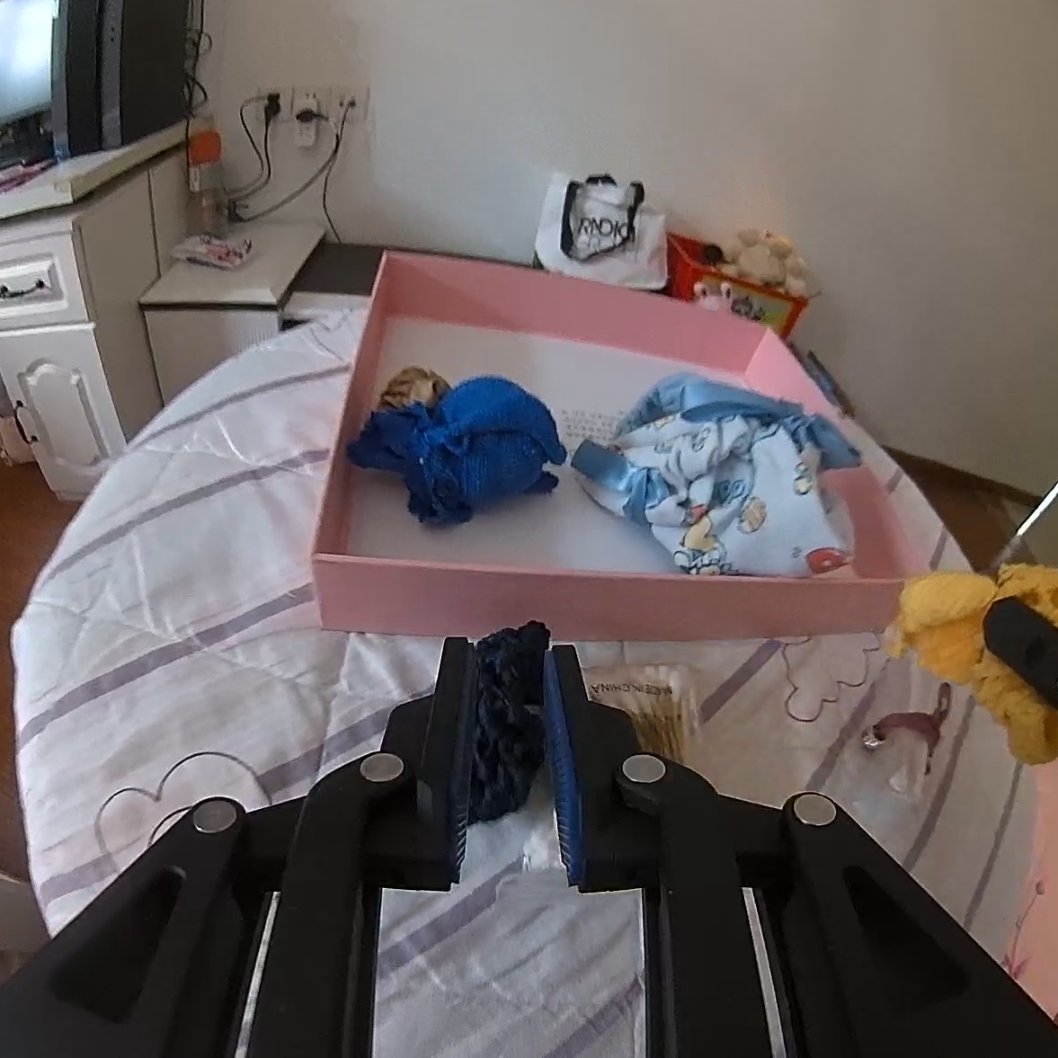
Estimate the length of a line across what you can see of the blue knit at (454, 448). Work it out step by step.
True size ≈ 5.3 cm
Opposite edges: (438, 400), (476, 509)
Size in pixels = sqrt((476 - 438)^2 + (509 - 400)^2) = 115 px
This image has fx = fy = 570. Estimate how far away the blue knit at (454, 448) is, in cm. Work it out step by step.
Depth = focal length * true size / size in pixels = 570 * 5.3 / 115 = 26.3 cm
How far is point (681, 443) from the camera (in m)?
0.239
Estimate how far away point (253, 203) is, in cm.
108.1
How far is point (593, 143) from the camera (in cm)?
105.2
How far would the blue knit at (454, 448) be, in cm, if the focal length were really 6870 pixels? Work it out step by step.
Depth = focal length * true size / size in pixels = 6870 * 5.3 / 115 = 316.6 cm
